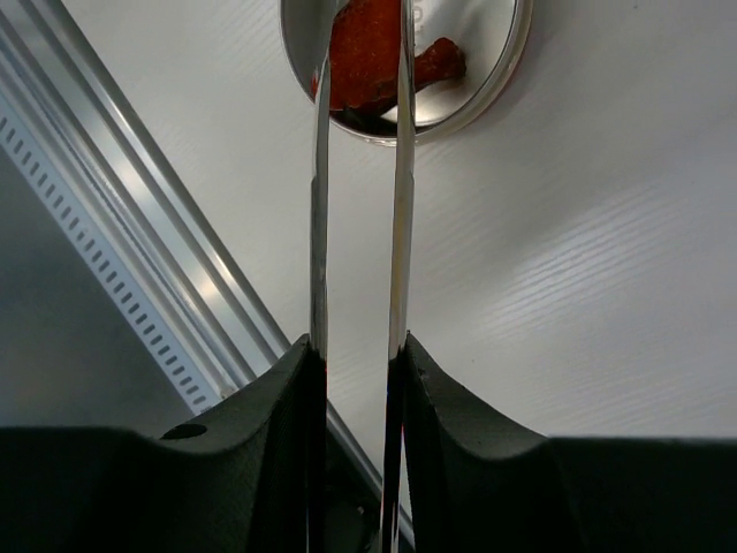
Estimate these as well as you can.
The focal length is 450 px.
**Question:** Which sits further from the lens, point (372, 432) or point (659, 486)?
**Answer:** point (372, 432)

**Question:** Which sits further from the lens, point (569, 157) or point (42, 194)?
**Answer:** point (42, 194)

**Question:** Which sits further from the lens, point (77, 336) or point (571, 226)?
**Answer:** point (77, 336)

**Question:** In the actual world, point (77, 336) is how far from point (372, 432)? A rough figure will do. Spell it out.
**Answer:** three hundred two millimetres

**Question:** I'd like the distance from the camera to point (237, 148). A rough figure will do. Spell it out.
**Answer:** three hundred four millimetres

